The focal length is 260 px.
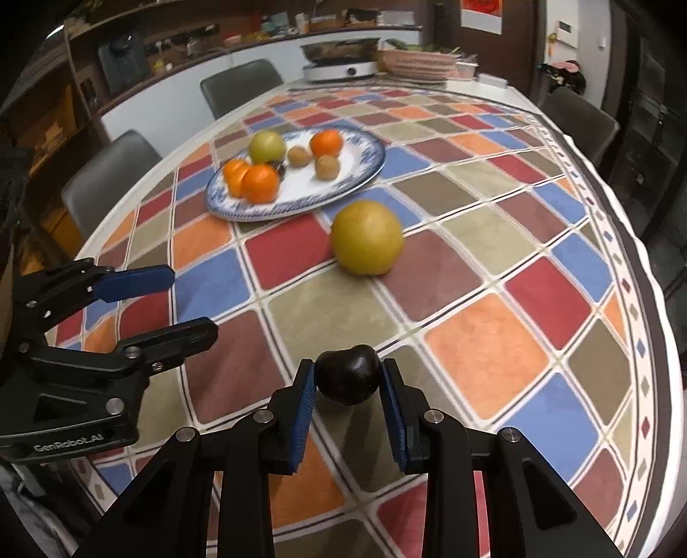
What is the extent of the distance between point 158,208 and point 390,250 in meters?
0.344

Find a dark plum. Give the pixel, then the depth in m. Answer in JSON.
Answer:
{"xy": [348, 374], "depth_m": 0.104}

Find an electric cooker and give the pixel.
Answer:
(341, 65)

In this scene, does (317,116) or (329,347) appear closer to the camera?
(329,347)

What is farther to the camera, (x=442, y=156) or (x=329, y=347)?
(x=442, y=156)

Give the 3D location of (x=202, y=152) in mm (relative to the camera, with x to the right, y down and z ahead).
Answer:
(-277, -273, 394)

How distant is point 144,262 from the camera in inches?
9.22

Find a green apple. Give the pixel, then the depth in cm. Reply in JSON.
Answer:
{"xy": [267, 146], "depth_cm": 27.0}

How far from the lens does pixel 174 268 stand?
0.220 m

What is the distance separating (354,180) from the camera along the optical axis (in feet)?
0.780

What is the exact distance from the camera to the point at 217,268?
21.0 cm

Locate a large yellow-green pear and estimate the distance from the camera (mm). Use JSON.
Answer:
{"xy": [367, 237], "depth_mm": 157}

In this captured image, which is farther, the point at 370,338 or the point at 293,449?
the point at 370,338

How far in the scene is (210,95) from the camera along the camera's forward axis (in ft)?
2.072

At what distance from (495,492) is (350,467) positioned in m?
0.088

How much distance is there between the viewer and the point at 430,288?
17.7cm

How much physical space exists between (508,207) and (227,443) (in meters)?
0.284

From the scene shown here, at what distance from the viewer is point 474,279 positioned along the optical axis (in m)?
0.178

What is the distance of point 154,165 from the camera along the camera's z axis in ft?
2.141

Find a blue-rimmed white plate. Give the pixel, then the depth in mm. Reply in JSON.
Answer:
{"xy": [365, 172], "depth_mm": 243}

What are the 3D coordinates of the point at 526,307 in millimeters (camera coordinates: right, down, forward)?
(130, 8, 160)

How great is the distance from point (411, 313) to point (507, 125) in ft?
1.552
